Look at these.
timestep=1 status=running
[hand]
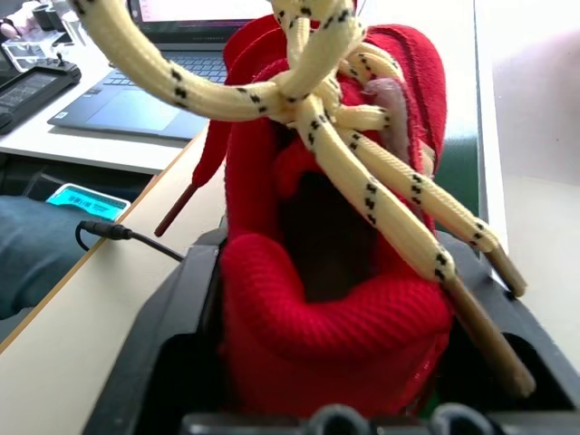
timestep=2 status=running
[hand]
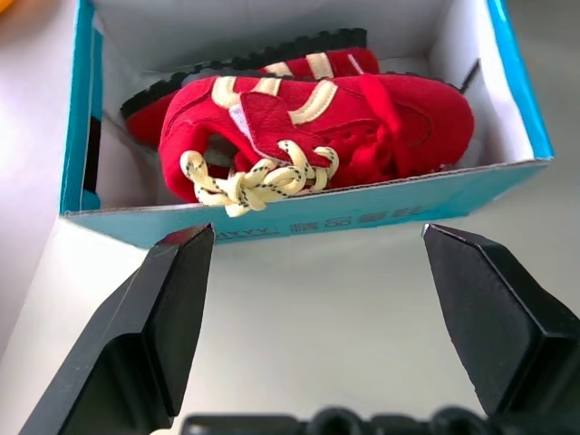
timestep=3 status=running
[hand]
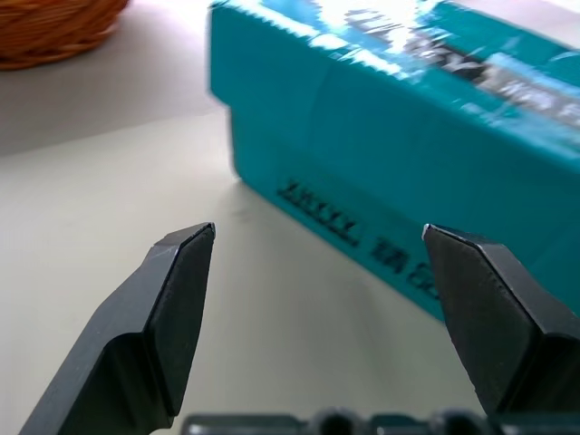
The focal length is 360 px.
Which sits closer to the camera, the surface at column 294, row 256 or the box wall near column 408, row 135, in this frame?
the box wall near column 408, row 135

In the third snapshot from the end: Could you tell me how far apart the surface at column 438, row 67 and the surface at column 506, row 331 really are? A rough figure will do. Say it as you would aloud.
six centimetres

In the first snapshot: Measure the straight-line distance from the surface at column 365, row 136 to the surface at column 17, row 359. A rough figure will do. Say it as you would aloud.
twenty-one centimetres

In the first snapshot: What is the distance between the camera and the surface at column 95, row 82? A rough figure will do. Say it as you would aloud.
fifty-nine centimetres

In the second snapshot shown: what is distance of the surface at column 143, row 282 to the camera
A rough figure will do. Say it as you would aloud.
seven centimetres

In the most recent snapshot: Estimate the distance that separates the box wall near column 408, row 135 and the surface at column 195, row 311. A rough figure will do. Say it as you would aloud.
eight centimetres

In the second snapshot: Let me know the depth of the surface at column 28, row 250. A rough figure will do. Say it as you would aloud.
twenty-three centimetres

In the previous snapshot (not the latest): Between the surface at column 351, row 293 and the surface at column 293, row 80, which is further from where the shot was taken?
the surface at column 351, row 293

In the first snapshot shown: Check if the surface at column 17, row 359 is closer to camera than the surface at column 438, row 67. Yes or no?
no

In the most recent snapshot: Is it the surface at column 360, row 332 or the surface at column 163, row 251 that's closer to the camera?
the surface at column 163, row 251

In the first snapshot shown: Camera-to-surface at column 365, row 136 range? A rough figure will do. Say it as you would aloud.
seven centimetres

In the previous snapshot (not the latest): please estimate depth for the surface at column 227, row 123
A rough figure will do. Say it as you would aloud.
sixteen centimetres

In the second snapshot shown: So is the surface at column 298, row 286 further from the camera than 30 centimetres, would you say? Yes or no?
no

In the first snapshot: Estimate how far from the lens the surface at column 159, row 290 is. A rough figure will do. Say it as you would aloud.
seven centimetres

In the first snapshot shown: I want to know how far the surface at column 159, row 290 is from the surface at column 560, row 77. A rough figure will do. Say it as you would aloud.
thirty-five centimetres

